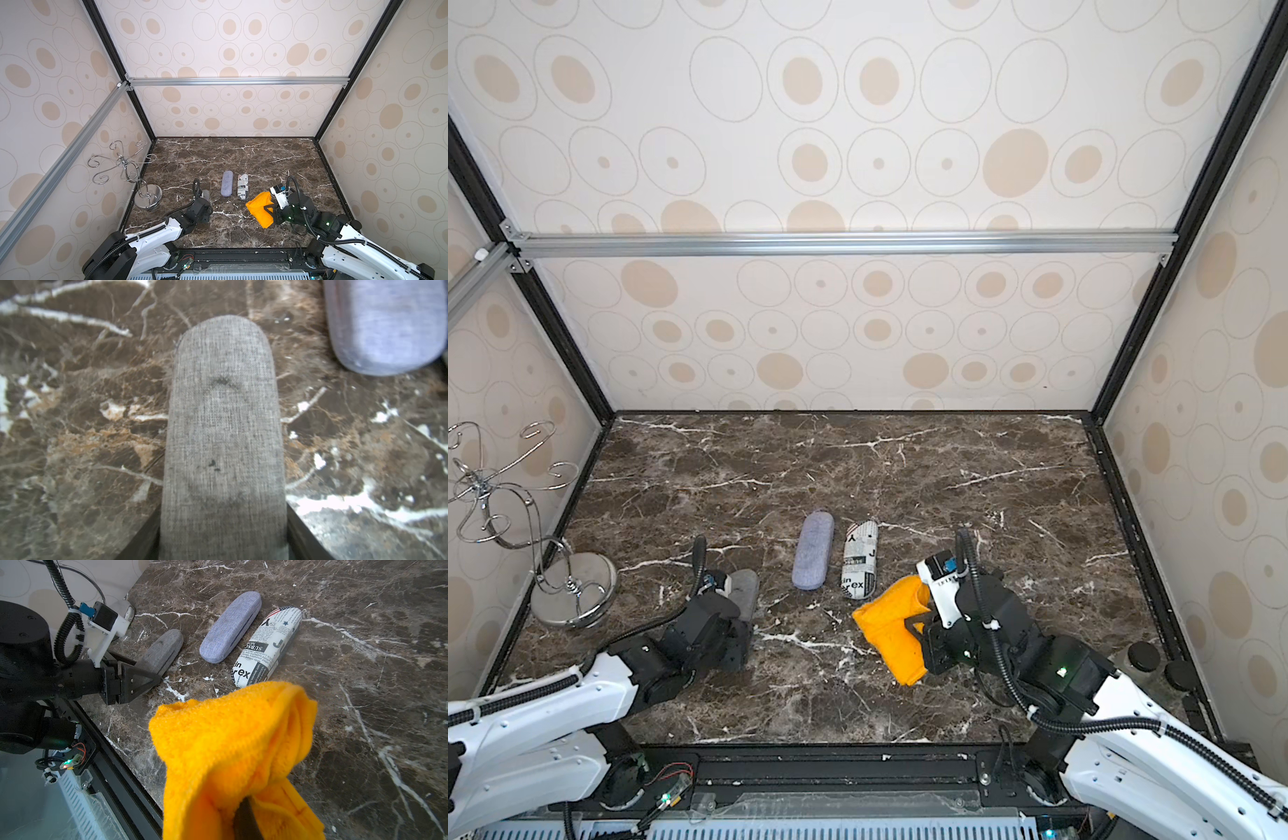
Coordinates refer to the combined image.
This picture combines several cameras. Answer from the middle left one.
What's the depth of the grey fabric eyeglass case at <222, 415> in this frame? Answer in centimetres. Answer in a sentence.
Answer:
The estimated depth of the grey fabric eyeglass case at <222, 415> from the camera is 7.6 cm.
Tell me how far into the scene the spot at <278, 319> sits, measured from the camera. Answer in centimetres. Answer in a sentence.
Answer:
The spot at <278, 319> lies at roughly 13.0 cm from the camera.
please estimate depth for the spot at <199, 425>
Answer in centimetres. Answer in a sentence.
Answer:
Looking through the camera, the spot at <199, 425> is about 7.4 cm away.
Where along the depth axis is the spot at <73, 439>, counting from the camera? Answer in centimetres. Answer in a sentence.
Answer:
The spot at <73, 439> has a depth from the camera of 10.5 cm.
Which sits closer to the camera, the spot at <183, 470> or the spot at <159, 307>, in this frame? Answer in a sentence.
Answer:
Between the spot at <183, 470> and the spot at <159, 307>, the lens is nearest to the spot at <183, 470>.
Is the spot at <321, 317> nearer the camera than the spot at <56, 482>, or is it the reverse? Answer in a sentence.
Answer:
Comparing how far the spot at <321, 317> and the spot at <56, 482> are from the camera, the nearer is the spot at <56, 482>.
